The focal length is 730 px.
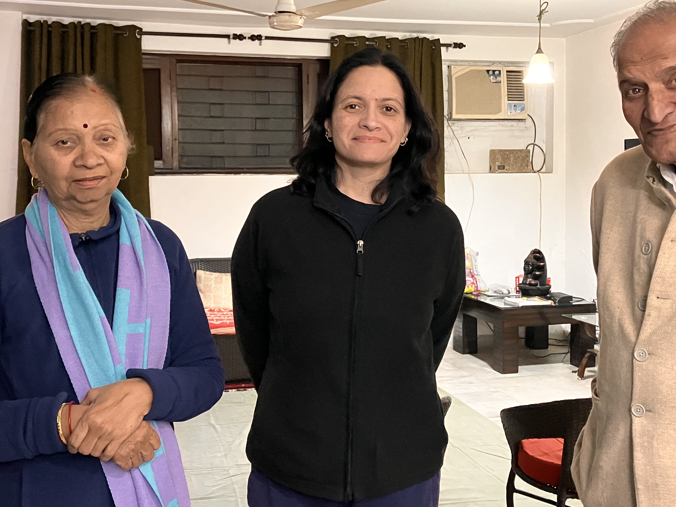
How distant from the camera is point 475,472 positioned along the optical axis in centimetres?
373

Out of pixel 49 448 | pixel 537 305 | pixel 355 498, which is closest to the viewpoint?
pixel 49 448

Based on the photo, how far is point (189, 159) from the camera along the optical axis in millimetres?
6221

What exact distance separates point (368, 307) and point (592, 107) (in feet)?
18.7

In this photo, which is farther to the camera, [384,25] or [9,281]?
[384,25]

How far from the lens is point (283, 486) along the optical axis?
1.53m

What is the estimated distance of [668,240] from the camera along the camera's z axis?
4.08ft

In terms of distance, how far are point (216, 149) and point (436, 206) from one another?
4.86 metres

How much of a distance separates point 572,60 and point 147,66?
388 centimetres

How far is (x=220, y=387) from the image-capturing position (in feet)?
4.44

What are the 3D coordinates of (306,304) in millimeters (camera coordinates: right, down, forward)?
(-65, 103, 1501)

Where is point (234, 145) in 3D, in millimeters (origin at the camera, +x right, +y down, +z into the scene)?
(-909, -940, 6329)

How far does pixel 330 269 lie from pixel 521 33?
5743mm

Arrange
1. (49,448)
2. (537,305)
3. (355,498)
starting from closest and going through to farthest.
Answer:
(49,448)
(355,498)
(537,305)

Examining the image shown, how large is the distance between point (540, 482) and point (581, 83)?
5.03m

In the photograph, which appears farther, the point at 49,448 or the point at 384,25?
the point at 384,25

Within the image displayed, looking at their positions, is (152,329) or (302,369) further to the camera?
(302,369)

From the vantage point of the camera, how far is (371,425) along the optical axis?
1.49 m

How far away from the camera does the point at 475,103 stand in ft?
22.0

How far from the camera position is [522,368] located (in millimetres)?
5753

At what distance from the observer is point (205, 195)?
6197 mm

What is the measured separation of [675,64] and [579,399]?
4.18ft

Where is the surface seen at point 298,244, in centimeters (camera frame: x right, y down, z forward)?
(-8, -2, 153)
